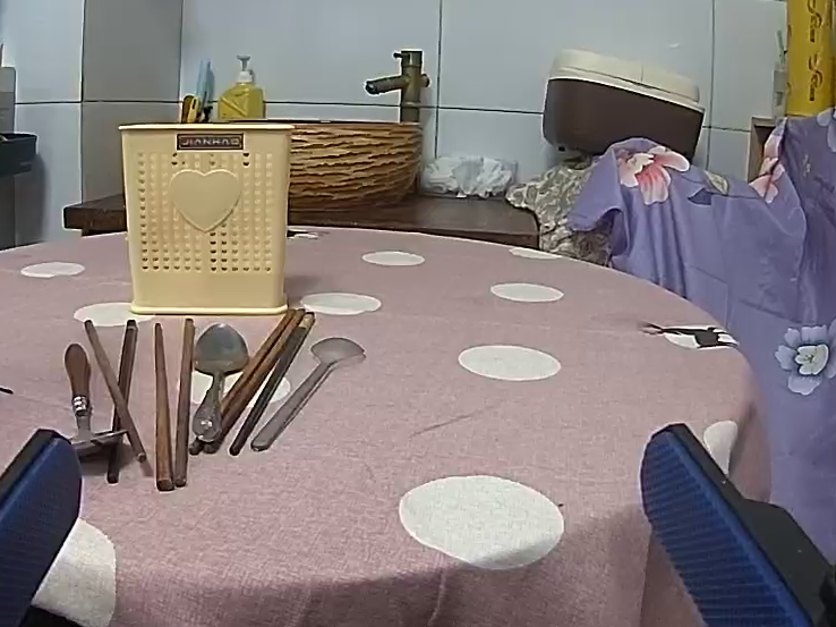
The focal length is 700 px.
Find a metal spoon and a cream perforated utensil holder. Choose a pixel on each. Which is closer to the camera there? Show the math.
Metal spoon: pixel (335, 348), depth: about 47.6 cm
Cream perforated utensil holder: pixel (203, 189), depth: about 54.1 cm
Depths: 47.6 < 54.1
Closer to the camera: metal spoon
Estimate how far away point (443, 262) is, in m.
0.783
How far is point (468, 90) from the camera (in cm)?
142.1
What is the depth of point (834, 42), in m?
1.055
